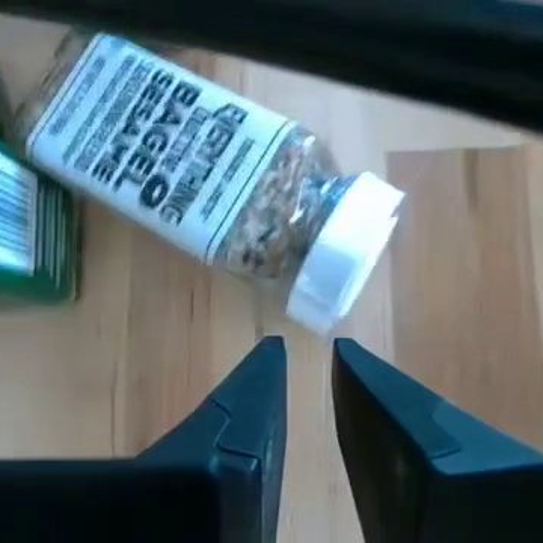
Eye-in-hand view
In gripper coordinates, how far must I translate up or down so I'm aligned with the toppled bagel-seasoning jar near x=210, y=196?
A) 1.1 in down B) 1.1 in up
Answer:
B
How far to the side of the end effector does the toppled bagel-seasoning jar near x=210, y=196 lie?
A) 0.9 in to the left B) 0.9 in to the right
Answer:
A
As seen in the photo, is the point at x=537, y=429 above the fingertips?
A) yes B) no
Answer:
B
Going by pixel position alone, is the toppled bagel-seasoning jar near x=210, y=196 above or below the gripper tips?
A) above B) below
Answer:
A
